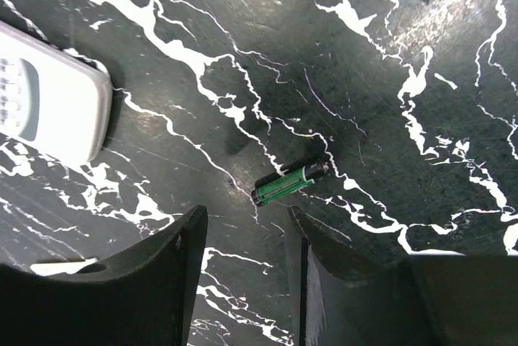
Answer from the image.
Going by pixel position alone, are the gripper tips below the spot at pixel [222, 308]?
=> nope
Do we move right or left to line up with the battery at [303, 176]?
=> right
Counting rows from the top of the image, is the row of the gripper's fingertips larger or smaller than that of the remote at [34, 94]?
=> larger
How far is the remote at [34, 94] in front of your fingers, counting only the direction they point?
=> 4.2 cm
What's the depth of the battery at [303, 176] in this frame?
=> 16.1 cm
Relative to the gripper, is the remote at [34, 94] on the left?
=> yep
